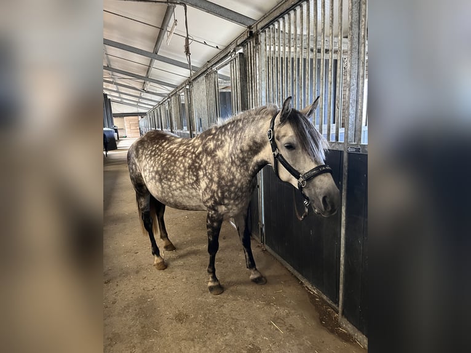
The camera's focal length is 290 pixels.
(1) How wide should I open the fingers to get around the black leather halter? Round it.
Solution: 27 cm, roughly.
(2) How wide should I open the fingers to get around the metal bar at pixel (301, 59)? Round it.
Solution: 3 cm, roughly.
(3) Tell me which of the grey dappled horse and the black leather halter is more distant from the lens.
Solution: the grey dappled horse
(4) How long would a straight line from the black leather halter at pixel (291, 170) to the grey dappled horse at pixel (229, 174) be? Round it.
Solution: Around 49 cm, point to point.
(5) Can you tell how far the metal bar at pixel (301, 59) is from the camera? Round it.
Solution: Around 206 cm.
